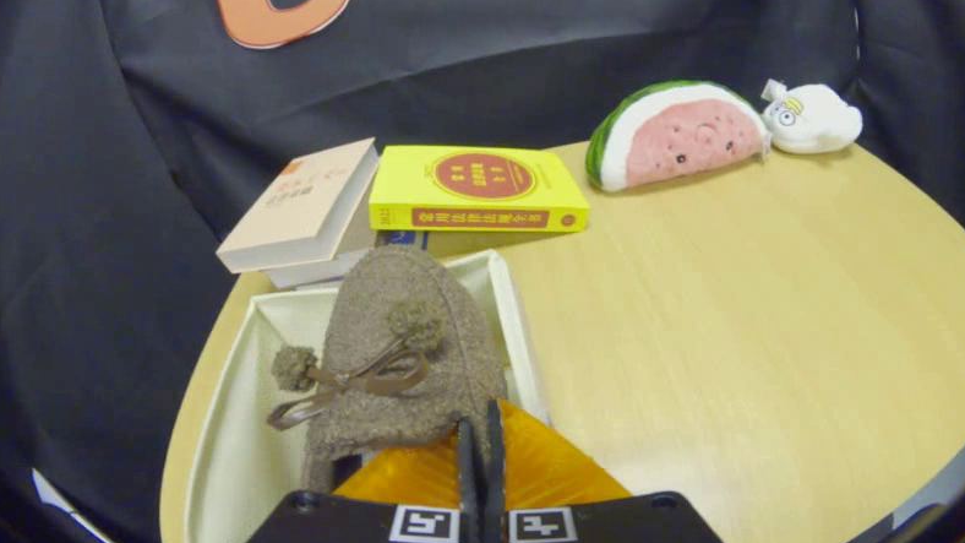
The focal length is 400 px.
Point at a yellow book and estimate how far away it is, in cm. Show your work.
Position in the image: (476, 189)
Edges: (372, 188), (581, 188)
Size in the image = 581 - 372 = 209 px
Actual size ≈ 26.8 cm
Depth = focal length × actual size / size in the image = 400 × 26.8 / 209 = 51.3 cm
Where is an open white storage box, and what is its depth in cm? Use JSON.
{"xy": [223, 432], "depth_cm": 16.7}
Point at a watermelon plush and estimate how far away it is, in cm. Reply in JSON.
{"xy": [676, 135], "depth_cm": 49.8}
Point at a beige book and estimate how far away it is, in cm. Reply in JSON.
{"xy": [303, 205], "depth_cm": 48.2}
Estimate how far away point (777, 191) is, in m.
0.490
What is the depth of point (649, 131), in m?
0.501
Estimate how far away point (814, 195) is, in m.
0.460
